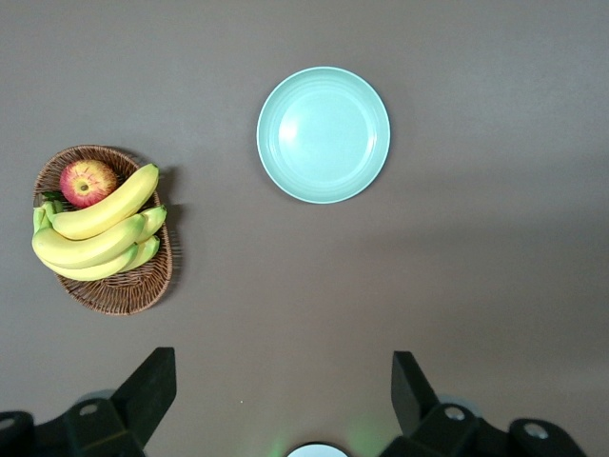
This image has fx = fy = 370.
Give the depth of the brown wicker basket at (x=129, y=292) relative to the camera.
[A] 95.7 cm
[B] 40.4 cm
[C] 147.4 cm
[D] 62.2 cm
D
the plate at (x=322, y=135) broader than 30 cm
[A] No
[B] Yes
A
Please determine how far apart the brown wicker basket at (x=129, y=292) and the plate at (x=322, y=135) are.
[A] 178.2 cm
[B] 370.2 cm
[C] 41.3 cm
[D] 85.8 cm
C
